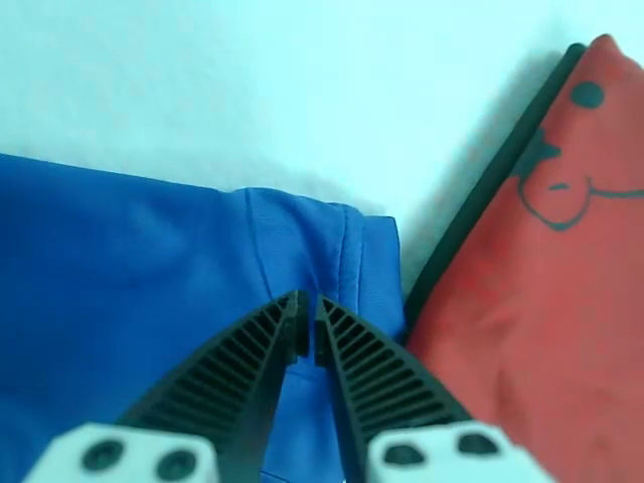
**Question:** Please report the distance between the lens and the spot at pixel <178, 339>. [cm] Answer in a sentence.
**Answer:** The spot at pixel <178, 339> appears at a camera distance of 17.3 centimetres.

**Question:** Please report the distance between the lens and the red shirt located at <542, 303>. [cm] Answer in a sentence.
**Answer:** The red shirt located at <542, 303> appears at a camera distance of 15.6 centimetres.

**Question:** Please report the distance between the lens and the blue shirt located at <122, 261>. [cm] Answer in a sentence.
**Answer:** The blue shirt located at <122, 261> appears at a camera distance of 17.1 centimetres.

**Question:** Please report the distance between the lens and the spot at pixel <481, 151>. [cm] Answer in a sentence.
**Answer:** The spot at pixel <481, 151> appears at a camera distance of 18.3 centimetres.

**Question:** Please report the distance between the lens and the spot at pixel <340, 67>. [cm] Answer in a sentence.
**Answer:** The spot at pixel <340, 67> appears at a camera distance of 17.4 centimetres.

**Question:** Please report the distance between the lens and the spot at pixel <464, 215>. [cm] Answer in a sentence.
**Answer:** The spot at pixel <464, 215> appears at a camera distance of 17.9 centimetres.

